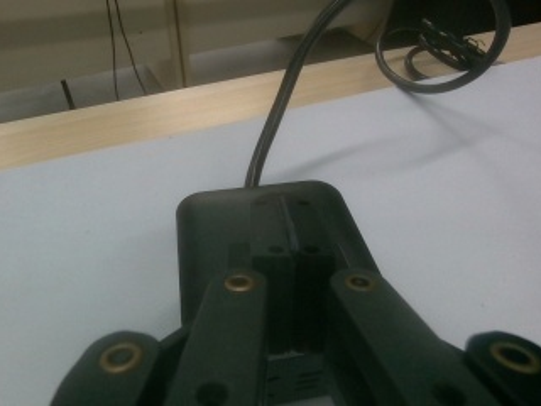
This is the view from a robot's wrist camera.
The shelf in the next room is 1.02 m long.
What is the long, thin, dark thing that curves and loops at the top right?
It is a cable.

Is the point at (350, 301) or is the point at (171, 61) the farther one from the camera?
The point at (171, 61) is the more distant one.

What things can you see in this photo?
I can see dark gripper fingers with brass-coloured rings, a dark rounded object with a cable, a coiled cable, and a pale tabletop with a wooden edge.

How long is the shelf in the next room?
1.02 m

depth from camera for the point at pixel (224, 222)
I'd say 0.102 metres.

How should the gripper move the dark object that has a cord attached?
Grip it gently by its body and leave enough slack so the cord isn't pulled or snagged.

